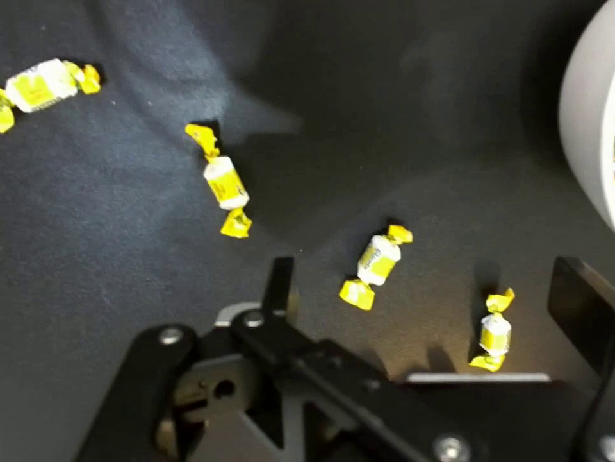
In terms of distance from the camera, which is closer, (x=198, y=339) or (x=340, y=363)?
(x=340, y=363)

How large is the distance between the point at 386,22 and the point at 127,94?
0.411 ft

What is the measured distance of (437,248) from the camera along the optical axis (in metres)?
0.268

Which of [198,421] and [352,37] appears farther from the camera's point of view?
[352,37]

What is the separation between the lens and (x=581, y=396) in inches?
3.49

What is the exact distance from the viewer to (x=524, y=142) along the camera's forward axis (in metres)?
0.248

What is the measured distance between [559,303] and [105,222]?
0.690ft

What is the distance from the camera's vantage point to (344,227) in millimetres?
258

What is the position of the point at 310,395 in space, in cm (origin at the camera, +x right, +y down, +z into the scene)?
(0.1, 3.1, 8.9)

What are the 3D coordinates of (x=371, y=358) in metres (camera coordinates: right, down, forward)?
(0.041, 0.080, 0.293)

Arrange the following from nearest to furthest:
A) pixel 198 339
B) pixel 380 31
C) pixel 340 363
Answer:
pixel 340 363 → pixel 198 339 → pixel 380 31

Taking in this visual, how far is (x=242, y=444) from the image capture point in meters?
0.308

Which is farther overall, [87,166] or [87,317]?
[87,317]

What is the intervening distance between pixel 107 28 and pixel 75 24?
0.042ft

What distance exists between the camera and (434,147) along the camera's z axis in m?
0.245

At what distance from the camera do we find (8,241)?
0.805 feet

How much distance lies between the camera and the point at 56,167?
9.20 inches

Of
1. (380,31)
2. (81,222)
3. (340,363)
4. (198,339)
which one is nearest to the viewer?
(340,363)

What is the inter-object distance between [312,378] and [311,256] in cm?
17.6

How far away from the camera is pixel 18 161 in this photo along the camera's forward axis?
0.758 feet

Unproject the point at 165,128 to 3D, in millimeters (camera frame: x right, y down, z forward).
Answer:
(-68, -49, 231)

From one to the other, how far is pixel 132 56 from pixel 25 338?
16.2 cm

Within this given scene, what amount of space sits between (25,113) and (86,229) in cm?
6.0
